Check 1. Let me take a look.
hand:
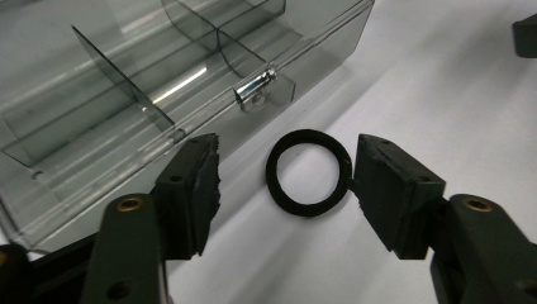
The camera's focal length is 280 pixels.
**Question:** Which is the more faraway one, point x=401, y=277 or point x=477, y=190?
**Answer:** point x=477, y=190

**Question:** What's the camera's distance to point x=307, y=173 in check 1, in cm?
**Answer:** 14.2 cm from the camera.

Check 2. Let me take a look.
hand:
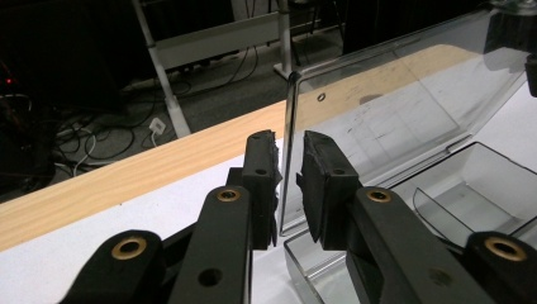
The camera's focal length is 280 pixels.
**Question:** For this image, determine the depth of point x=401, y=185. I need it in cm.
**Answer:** It's roughly 20.4 cm from the lens.

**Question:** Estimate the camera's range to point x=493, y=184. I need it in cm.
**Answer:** 22.1 cm.

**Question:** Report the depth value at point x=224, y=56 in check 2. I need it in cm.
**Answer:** It's about 204.8 cm away.

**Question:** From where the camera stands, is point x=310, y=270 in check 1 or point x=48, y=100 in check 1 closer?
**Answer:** That's point x=310, y=270 in check 1.

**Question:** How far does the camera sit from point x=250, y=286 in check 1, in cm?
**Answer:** Somewhere near 11.4 cm.

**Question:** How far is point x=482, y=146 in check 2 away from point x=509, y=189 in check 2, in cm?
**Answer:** Around 3.8 cm.

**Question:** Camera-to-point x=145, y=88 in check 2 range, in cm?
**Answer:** 184.0 cm from the camera.

